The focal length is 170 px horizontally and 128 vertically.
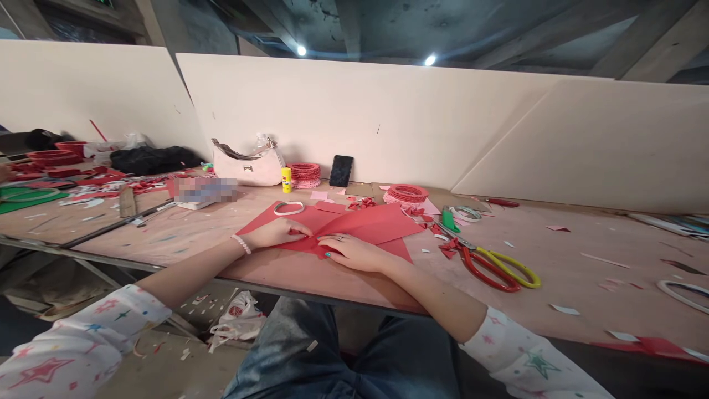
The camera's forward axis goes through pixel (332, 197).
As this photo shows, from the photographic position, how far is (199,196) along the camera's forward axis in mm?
510

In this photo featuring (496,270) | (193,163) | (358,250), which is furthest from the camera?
(193,163)

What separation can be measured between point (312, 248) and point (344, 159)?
48.2 cm

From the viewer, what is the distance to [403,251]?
0.384m

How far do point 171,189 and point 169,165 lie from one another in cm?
22.3

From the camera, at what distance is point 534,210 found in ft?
2.183

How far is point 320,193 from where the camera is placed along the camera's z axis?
632mm

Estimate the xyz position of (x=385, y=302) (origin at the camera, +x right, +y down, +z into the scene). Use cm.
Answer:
(8.1, 21.4, 26.8)

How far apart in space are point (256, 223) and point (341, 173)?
1.350 ft

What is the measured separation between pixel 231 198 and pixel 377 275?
20.57 inches

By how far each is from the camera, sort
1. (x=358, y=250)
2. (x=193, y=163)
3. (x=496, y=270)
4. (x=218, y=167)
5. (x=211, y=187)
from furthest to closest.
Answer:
(x=193, y=163), (x=218, y=167), (x=211, y=187), (x=496, y=270), (x=358, y=250)

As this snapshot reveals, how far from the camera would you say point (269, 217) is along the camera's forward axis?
461 millimetres

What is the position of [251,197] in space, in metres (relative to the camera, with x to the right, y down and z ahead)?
(-0.261, 0.000, 0.561)

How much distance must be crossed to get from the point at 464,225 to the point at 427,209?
11.2 centimetres

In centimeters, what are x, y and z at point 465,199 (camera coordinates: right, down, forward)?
(52.6, 1.0, 69.3)

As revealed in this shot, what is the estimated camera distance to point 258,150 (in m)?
0.637

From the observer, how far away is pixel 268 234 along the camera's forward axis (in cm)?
31.9

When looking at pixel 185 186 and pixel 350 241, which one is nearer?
pixel 350 241

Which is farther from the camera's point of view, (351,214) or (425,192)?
(425,192)

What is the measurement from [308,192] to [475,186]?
0.686 m

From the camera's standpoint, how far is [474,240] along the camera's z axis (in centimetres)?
46.1

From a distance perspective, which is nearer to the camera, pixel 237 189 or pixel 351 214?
pixel 351 214

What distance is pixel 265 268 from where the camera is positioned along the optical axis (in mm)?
309
